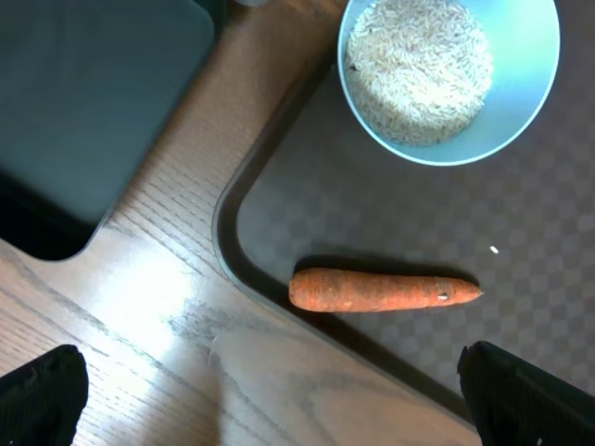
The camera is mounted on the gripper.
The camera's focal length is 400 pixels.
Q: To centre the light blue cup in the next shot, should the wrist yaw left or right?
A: right
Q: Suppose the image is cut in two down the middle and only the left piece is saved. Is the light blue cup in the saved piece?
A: no
